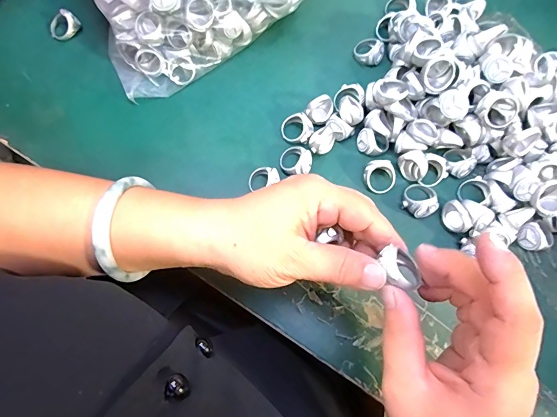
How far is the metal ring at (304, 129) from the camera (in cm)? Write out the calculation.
Endpoints: (280, 128), (313, 128)
Physical span ~ 2.8 cm
Span in the image = 313 - 280 = 33 px
Focal length ~ 380 px
Depth = focal length * physical span / span in the image = 380 * 2.8 / 33 = 32.2 cm
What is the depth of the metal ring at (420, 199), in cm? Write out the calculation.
Endpoints: (401, 202), (438, 202)
Physical span ~ 3.0 cm
Span in the image = 438 - 401 = 37 px
Depth = focal length * physical span / span in the image = 380 * 3.0 / 37 = 30.8 cm
